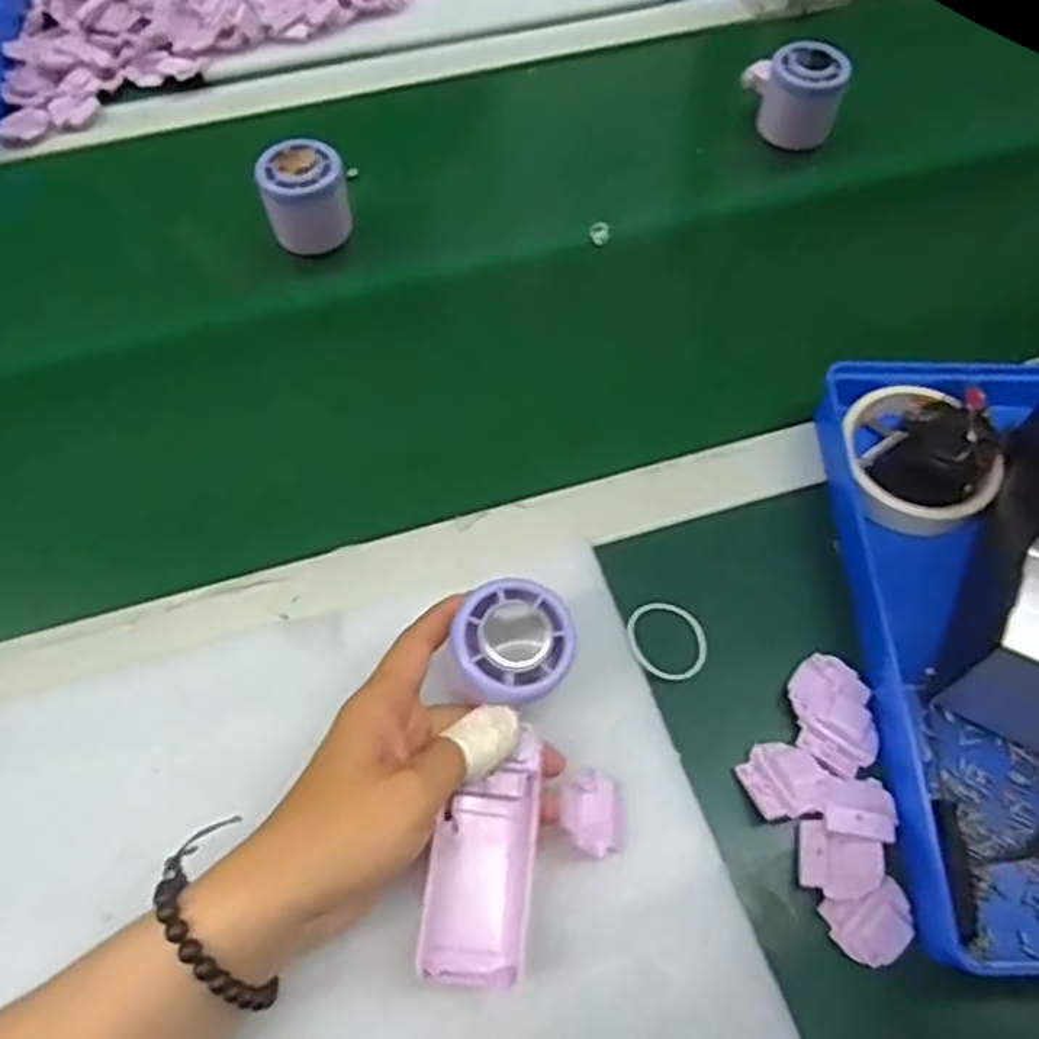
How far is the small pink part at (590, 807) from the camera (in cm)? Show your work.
Edges: (590, 768), (590, 857)
Actual size ≈ 4.1 cm
Apparent size = 857 - 768 = 89 px
Focal length ≈ 850 px
Depth = focal length × actual size / apparent size = 850 × 4.1 / 89 = 39.2 cm
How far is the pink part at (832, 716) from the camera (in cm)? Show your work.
Edges: (822, 654), (843, 777)
Actual size ≈ 6.3 cm
Apparent size = √((843 - 822)² + (777 - 654)²) = 125 px
Depth = focal length × actual size / apparent size = 850 × 6.3 / 125 = 42.8 cm
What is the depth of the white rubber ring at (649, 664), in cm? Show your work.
Edges: (628, 642), (707, 642)
Actual size ≈ 4.2 cm
Apparent size = 707 - 628 = 79 px
Depth = focal length × actual size / apparent size = 850 × 4.2 / 79 = 45.2 cm
